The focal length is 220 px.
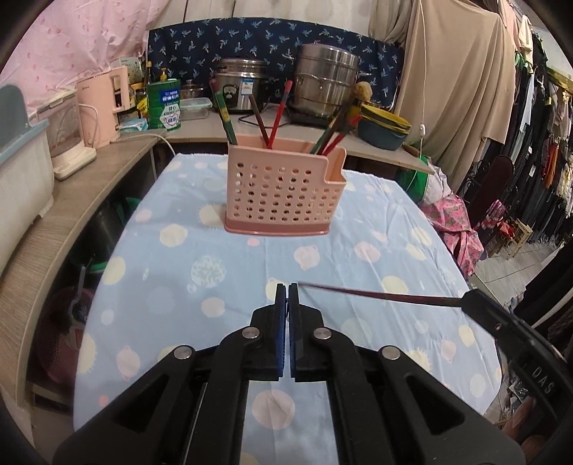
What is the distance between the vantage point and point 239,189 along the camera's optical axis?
0.998 ft

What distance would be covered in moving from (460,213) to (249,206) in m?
1.047

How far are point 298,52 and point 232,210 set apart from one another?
801 millimetres

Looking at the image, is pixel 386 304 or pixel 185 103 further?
pixel 185 103

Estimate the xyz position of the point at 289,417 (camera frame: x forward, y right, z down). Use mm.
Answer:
(170, 2, 194)

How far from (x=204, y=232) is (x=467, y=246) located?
1.055 m

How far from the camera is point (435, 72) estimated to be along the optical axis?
2.510 feet

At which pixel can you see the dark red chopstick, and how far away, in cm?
[376, 295], 30.3 cm

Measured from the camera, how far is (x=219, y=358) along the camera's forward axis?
6.2cm

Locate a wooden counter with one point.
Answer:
(54,229)

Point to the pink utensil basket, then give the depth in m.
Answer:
[283,193], 0.315 m

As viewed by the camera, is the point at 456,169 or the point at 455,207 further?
the point at 456,169

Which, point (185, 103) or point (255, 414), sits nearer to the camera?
point (255, 414)

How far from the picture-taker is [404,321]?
0.276 m

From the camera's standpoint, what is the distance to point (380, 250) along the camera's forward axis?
375 millimetres

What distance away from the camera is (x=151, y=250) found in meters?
0.290

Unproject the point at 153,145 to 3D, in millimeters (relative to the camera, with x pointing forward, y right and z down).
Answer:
(511, -384, -249)

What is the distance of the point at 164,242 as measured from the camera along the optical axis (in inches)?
12.05

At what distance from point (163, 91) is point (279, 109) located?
1.714 ft

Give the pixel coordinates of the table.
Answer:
(172,286)

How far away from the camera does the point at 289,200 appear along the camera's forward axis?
1.064ft
